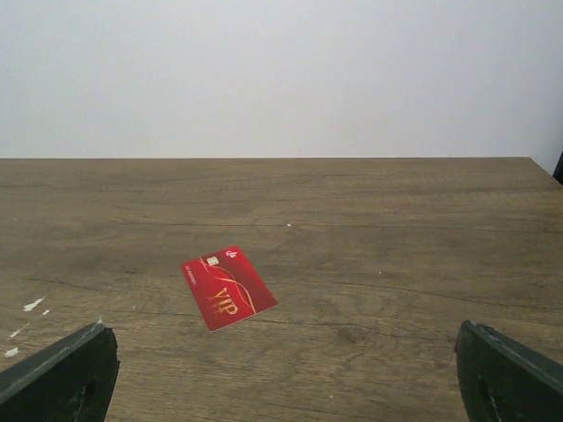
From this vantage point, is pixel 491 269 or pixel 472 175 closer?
pixel 491 269

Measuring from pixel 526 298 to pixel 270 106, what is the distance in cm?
34.7

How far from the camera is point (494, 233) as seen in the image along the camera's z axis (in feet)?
1.113

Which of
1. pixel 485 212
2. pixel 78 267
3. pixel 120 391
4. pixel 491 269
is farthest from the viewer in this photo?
pixel 485 212

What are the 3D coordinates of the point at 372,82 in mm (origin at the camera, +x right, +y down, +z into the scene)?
(110, -157, 447)

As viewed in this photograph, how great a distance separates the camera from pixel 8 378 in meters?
0.065

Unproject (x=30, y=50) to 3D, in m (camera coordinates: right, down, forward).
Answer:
(-0.320, -0.205, 0.462)

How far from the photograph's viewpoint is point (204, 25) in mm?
430

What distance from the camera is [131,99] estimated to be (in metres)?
0.485

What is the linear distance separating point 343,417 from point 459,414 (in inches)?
2.49

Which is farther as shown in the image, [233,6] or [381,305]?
[233,6]

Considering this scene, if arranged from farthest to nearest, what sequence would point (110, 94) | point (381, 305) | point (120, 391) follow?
point (110, 94)
point (381, 305)
point (120, 391)

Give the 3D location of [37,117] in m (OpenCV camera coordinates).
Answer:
(-0.345, -0.132, 0.510)

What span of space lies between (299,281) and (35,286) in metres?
0.221

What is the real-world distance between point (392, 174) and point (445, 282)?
19.2 cm

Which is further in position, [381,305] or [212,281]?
[212,281]

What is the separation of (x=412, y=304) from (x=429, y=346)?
0.037 metres

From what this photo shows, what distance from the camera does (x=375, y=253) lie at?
1.055ft

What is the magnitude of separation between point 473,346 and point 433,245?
25.9 centimetres

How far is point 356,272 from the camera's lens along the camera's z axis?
301mm

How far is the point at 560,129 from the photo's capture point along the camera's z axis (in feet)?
1.500

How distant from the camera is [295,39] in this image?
0.429 m

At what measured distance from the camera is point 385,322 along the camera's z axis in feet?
0.838
